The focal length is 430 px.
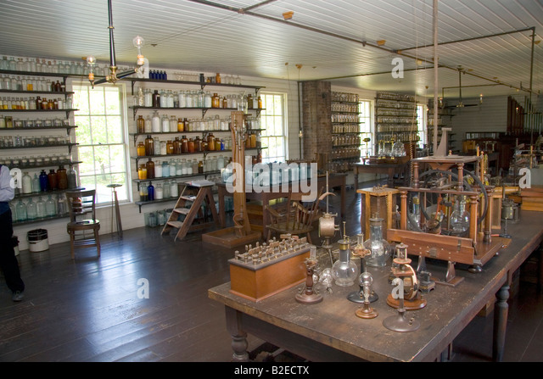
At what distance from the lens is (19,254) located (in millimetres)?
6066

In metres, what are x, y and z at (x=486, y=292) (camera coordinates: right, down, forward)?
(1.11, 0.53, 2.21)

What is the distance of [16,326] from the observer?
3.73 m

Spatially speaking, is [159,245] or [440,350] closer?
[440,350]

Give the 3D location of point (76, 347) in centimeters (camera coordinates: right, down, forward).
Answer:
(-150, 122, 330)

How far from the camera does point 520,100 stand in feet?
58.4

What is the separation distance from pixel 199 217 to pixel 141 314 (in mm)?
3852

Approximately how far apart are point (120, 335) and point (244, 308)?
1857 mm

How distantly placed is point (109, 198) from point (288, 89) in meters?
5.27

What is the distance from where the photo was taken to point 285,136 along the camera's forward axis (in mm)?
10805

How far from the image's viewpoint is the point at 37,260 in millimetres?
5785

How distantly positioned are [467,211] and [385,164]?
7.14 meters

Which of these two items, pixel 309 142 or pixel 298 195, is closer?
pixel 298 195

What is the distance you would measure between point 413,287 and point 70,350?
8.67ft

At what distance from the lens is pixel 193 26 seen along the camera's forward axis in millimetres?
5090

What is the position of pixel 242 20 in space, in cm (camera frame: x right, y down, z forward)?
(-33, -193, 489)

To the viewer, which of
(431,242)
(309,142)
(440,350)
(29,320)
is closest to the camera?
(440,350)

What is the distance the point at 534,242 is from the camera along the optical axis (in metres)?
3.20

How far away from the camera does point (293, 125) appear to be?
432 inches

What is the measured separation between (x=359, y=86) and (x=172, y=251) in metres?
8.72

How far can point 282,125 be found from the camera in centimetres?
1079

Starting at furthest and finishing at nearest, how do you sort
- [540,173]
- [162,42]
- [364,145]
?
[364,145] > [162,42] > [540,173]
